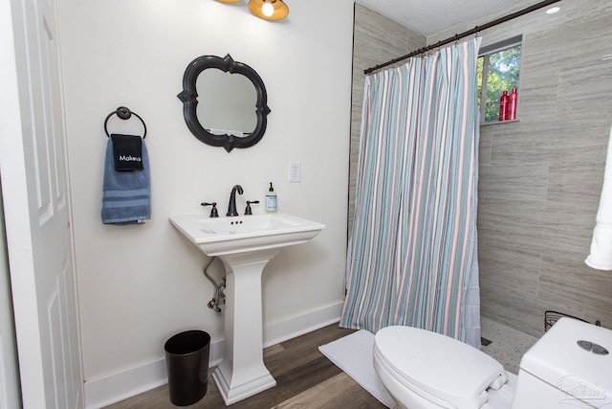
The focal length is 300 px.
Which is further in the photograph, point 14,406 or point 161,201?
point 161,201

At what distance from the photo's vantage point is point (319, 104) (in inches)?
83.1

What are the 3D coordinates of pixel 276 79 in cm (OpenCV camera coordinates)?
(-19, -80, 190)

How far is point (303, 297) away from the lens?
7.20ft

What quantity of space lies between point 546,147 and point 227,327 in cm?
234

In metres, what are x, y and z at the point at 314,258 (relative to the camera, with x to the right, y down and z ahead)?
(0.06, 0.40, 2.22)

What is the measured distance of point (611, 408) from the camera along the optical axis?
685 millimetres

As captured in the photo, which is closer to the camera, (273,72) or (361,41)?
(273,72)

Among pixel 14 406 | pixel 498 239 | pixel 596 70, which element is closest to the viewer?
pixel 14 406

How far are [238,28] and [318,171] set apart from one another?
1.03m

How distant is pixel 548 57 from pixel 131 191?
2.67 m

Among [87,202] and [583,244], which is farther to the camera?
[583,244]

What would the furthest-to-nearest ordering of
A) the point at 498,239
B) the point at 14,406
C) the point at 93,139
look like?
1. the point at 498,239
2. the point at 93,139
3. the point at 14,406

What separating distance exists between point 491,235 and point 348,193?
1162 mm

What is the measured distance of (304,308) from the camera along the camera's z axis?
7.25ft

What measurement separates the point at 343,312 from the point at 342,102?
1.60 m

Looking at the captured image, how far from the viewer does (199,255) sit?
172 centimetres

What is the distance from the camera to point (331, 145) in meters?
2.21

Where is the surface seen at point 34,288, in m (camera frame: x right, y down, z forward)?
(-0.53, 0.17, 0.58)

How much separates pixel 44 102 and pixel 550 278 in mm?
2780

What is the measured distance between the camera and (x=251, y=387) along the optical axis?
1.60 meters

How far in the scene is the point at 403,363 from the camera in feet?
3.81

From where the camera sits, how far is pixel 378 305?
2.15 meters
